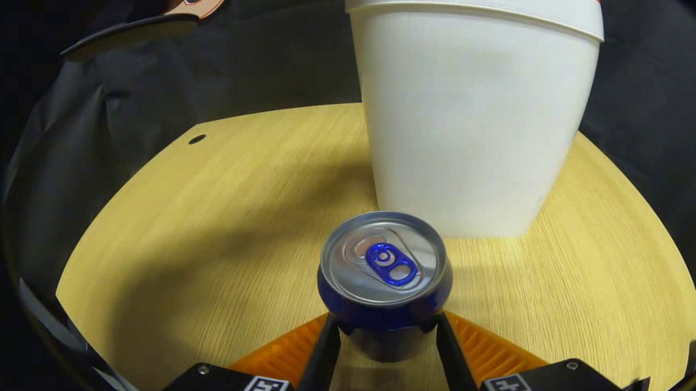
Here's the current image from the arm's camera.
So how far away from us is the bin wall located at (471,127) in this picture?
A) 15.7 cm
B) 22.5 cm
A
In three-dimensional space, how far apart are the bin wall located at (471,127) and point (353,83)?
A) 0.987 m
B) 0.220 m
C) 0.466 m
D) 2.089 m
C
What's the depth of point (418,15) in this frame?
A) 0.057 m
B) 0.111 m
B
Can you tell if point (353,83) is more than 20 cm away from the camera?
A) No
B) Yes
B
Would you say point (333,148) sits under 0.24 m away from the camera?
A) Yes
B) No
B
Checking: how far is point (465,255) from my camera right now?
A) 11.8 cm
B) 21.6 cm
B
